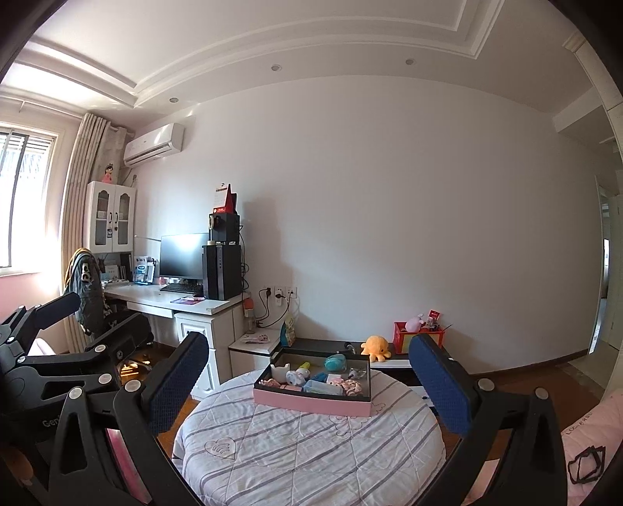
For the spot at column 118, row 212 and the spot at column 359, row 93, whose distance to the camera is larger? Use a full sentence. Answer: In this photo, of the spot at column 118, row 212 and the spot at column 359, row 93, the more distant one is the spot at column 118, row 212.
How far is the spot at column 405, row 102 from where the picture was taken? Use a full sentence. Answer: The spot at column 405, row 102 is at a depth of 5 ft.
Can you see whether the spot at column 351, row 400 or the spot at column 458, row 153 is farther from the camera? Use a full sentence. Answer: For the spot at column 351, row 400 versus the spot at column 458, row 153, the deeper object is the spot at column 458, row 153.
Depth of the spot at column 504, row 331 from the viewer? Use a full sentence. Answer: In this image, the depth of the spot at column 504, row 331 is roughly 5 ft.
